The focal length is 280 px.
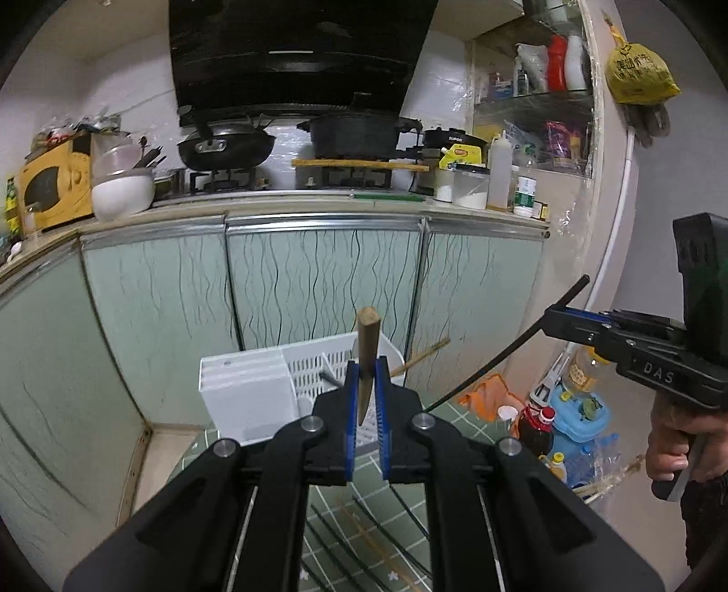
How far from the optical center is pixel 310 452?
6.7 cm

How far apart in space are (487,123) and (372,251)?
903 millimetres

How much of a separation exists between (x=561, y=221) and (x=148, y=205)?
112.8 cm

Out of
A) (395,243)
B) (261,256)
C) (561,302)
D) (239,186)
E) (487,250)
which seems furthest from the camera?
(239,186)

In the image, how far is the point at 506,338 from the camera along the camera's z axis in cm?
86.8

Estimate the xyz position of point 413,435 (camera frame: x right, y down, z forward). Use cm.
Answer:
(1.4, 3.8, 7.2)

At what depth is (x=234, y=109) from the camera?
805 mm

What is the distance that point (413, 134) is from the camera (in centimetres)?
104.2

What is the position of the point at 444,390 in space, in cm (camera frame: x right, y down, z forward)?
(27.5, 30.3, 89.6)

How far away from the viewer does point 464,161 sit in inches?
32.51

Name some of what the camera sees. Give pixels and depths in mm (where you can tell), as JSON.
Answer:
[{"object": "white plastic utensil holder", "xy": [255, 392], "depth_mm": 277}, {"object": "brown wooden chopstick", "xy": [367, 346]}, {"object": "orange bag", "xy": [492, 392], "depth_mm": 806}]

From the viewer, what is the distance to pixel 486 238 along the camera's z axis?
675mm

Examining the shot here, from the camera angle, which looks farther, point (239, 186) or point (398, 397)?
point (239, 186)

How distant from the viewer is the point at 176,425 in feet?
2.450

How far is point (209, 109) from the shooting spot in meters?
0.772

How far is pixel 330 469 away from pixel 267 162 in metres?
1.163

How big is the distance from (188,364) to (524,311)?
3.473 feet

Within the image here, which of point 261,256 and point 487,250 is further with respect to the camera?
point 487,250
